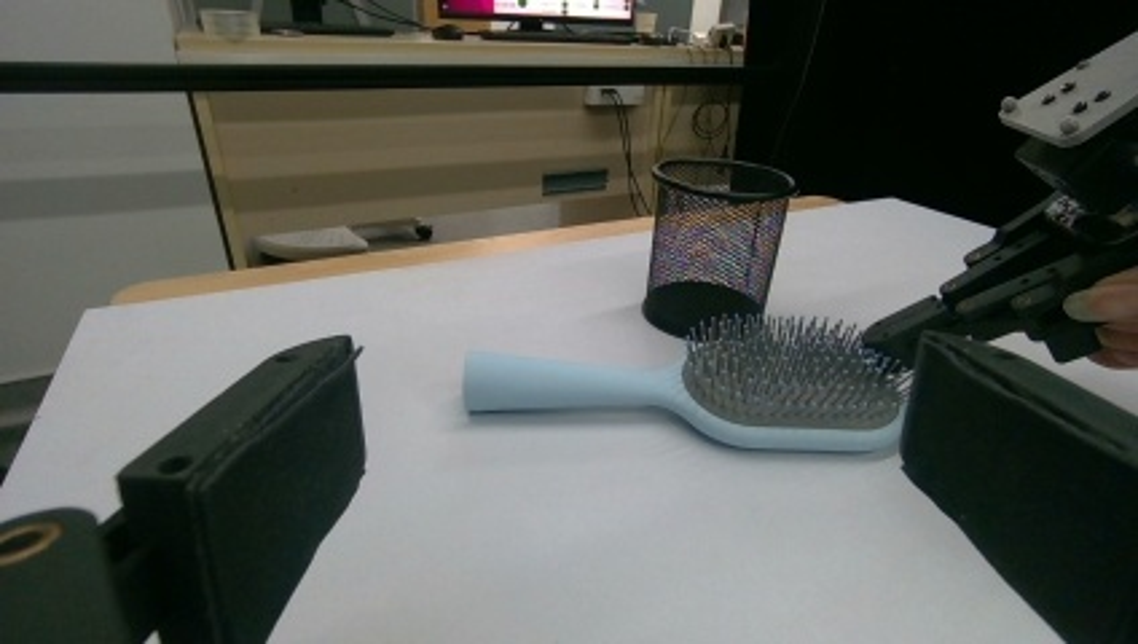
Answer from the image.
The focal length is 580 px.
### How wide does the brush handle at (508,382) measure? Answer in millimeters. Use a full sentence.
Measured across, the brush handle at (508,382) comes to 22 millimeters.

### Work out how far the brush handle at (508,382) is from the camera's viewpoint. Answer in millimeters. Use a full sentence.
The estimated depth of the brush handle at (508,382) from the camera is 288 millimeters.

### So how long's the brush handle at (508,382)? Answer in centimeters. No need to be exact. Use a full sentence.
The longest side of the brush handle at (508,382) is approximately 10 centimeters.

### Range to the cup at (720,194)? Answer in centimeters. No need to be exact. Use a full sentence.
From where the picture was taken, the cup at (720,194) is about 33 centimeters away.

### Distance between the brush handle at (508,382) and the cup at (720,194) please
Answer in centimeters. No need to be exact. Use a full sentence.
The direct distance between the brush handle at (508,382) and the cup at (720,194) works out to 16 centimeters.

